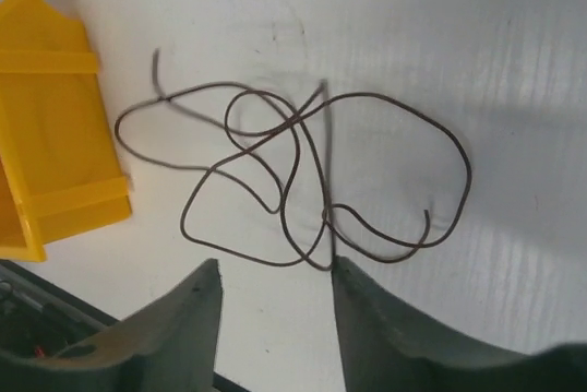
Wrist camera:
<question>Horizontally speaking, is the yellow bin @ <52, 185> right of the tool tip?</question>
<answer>No.</answer>
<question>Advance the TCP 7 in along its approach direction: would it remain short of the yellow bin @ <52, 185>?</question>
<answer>No.</answer>
